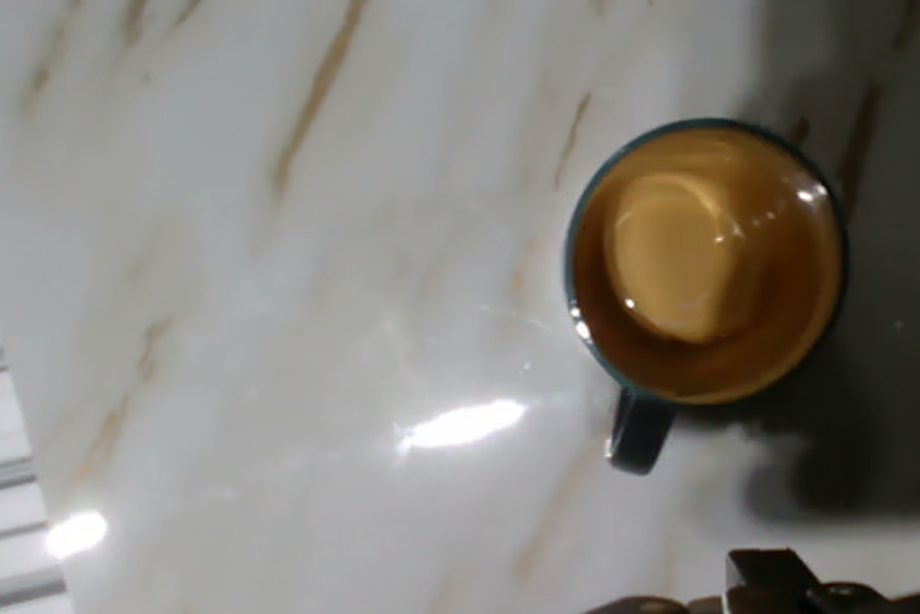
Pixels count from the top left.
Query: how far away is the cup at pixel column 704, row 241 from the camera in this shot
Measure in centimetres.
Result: 37.9 cm
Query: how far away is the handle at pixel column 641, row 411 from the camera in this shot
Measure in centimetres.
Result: 29.7 cm
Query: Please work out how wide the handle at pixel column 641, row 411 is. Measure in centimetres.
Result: 1.6 cm
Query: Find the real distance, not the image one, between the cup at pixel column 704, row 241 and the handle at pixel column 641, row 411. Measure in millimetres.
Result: 105 mm
